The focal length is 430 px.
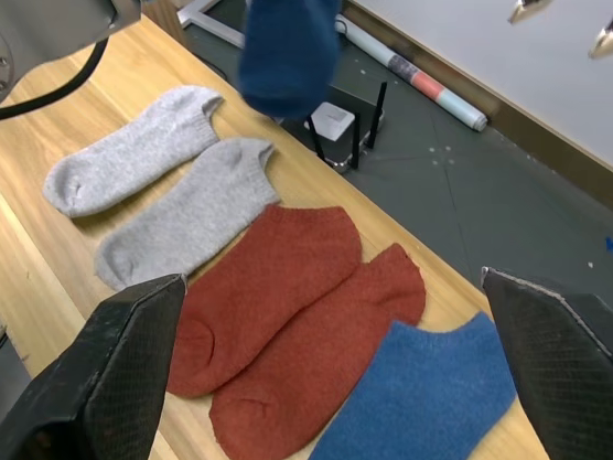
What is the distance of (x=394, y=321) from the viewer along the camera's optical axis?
0.311 m

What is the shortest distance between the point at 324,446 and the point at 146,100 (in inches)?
14.39

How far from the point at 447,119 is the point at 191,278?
1.102 m

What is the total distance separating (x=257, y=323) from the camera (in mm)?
315

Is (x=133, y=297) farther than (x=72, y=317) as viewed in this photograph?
No

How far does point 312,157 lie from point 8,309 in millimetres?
287

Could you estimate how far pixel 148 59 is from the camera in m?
0.471

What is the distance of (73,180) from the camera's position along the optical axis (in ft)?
1.272

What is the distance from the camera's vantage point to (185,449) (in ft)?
0.947

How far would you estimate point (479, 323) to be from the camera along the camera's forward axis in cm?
30.9

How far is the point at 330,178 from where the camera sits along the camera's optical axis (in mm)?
383

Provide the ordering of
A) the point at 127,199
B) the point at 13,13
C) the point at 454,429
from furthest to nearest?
1. the point at 127,199
2. the point at 454,429
3. the point at 13,13

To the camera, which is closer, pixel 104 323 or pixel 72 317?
pixel 104 323

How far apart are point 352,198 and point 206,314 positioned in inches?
6.09

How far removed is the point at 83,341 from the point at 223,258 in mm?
282

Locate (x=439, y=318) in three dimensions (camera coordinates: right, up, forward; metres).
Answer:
(0.098, -0.066, 0.322)

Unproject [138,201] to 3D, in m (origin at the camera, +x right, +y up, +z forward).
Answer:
(-0.152, 0.025, 0.384)

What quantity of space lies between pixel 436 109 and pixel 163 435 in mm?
1205

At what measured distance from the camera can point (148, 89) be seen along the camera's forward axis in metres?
0.449

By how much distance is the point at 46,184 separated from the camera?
0.365 meters

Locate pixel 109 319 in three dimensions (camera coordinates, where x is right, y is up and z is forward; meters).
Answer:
(-0.034, -0.016, 0.073)

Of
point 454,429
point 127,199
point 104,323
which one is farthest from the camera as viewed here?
point 127,199
